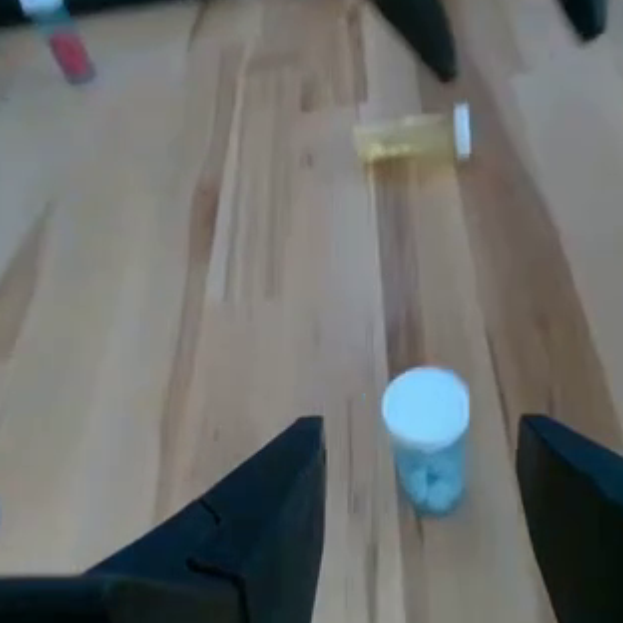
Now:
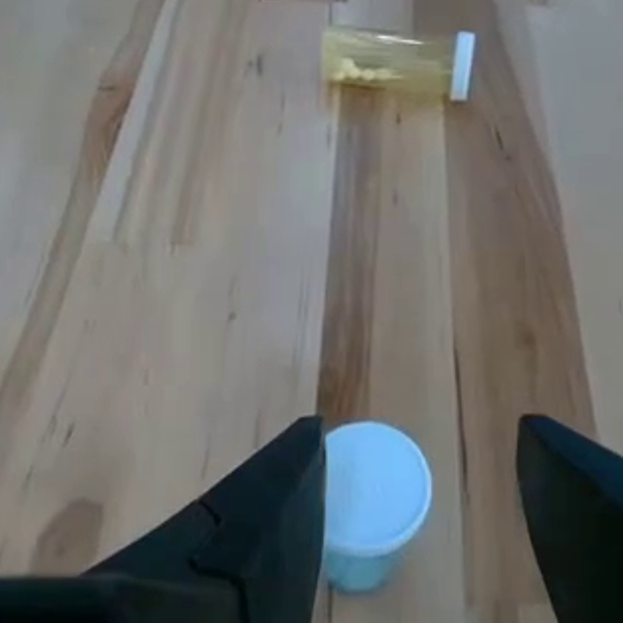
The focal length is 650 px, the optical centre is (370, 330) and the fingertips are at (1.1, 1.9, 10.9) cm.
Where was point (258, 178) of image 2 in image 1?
[321, 241]
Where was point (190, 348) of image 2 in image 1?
[291, 363]
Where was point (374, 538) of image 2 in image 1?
[437, 435]
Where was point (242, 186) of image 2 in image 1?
[311, 249]
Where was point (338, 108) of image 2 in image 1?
[373, 182]
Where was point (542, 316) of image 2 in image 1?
[552, 306]
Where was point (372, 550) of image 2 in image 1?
[436, 443]
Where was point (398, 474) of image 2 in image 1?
[447, 399]
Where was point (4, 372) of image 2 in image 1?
[164, 401]
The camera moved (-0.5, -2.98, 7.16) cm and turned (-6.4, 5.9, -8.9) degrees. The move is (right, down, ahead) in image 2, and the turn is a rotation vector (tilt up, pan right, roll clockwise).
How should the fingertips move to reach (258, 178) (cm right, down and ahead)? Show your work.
Same point in image 1: (321, 241)
Lens distortion: small
Corrected for the turn = (321, 241) rotated by (6.4, -5.9, 8.9) degrees = (272, 152)
Disparity in y = 152 - 178 = -26 px
Pixels from centre = 152 - 330 = -178 px
Depth = (focal length × move down - pixels from centre × move ahead) / disparity = (650 × (-2.98) - (-178) × 7.16) / (-26) = (-1937 - (-1274.48)) / (-26) = -662.52 / (-26) = 25.5 cm
Right of the camera = (x - centre x) × depth / focal length = (258 - 370) × 25.5 / 650 = -4.4 cm
Down from the camera = (y - centre y) × depth / focal length = (178 - 330) × 25.5 / 650 = -6.0 cm
Offset = (right, down, depth) - fingertips = (-4.4, -6.0, 25.5) - (1.1, 1.9, 10.9) = (-5.5, -7.9, 14.6) cm
If I closed now, would that point be between the fingertips? no
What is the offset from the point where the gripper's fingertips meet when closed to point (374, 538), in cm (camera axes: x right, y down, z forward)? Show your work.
Same point in image 1: (437, 435)
Lens distortion: small
Corrected for the turn = (437, 435) rotated by (6.4, -5.9, 8.9) degrees = (358, 365)
Disparity in y = 365 - 538 = -173 px
Pixels from centre = 365 - 330 = 35 px
Depth = (focal length × move down - pixels from centre × move ahead) / disparity = (650 × (-2.98) - 35 × 7.16) / (-173) = (-1937 - 250.6) / (-173) = -2187.6 / (-173) = 12.6 cm
Right of the camera = (x - centre x) × depth / focal length = (374 - 370) × 12.6 / 650 = 0.1 cm
Down from the camera = (y - centre y) × depth / focal length = (538 - 330) × 12.6 / 650 = 4.0 cm
Offset = (right, down, depth) - fingertips = (0.1, 4.0, 12.6) - (1.1, 1.9, 10.9) = (-1.0, 2.1, 1.7) cm
If I closed now, would that point be between the fingertips? no
